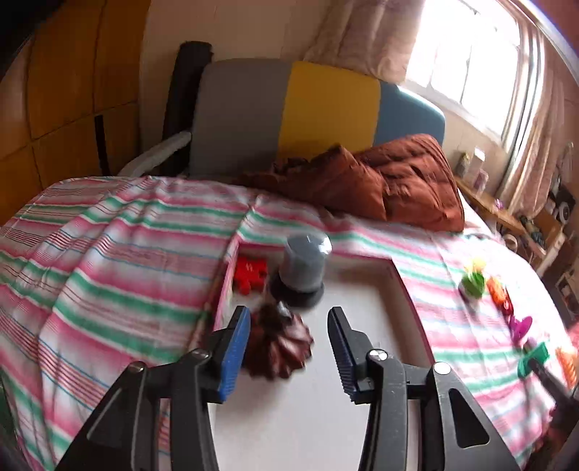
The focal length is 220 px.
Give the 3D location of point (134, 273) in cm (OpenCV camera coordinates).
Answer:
(-18.4, 2.4, 22.1)

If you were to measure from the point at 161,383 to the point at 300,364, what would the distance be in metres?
0.11

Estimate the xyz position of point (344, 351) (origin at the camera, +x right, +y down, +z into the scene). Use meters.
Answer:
(0.023, 0.040, 0.082)

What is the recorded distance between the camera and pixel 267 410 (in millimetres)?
140

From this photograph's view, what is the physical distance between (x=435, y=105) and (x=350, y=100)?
2.331ft

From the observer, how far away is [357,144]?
2.632 ft

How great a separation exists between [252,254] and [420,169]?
0.50 metres

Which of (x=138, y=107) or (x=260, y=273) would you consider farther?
(x=138, y=107)

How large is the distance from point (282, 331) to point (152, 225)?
26.1 cm

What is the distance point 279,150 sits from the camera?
2.732ft

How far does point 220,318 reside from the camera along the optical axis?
170 millimetres

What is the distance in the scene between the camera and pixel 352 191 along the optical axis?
1.146 ft

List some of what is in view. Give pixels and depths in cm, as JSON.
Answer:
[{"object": "brown quilt", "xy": [379, 184], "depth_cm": 37.7}, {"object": "pink-rimmed white tray", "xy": [365, 289], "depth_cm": 25.1}, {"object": "red toy", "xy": [250, 273], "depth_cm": 22.7}]

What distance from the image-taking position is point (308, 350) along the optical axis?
157 millimetres

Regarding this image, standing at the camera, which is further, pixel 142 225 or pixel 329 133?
pixel 329 133

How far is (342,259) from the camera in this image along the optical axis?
0.842 ft

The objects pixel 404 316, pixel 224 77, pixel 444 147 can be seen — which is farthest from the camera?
pixel 444 147

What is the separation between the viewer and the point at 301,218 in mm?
351
